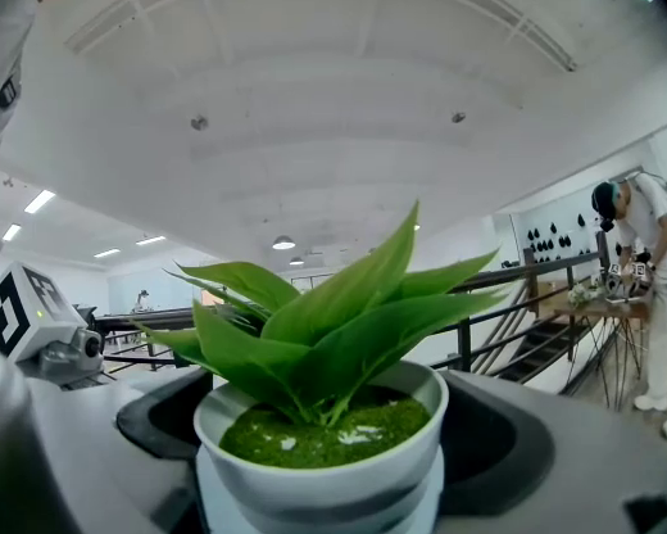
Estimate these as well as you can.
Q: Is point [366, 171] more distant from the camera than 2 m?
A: Yes
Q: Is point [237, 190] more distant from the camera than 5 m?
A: No
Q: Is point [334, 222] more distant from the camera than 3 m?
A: Yes
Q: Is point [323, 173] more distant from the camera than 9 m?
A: No
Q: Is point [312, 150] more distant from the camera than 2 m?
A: Yes
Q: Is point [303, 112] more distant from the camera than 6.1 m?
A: No
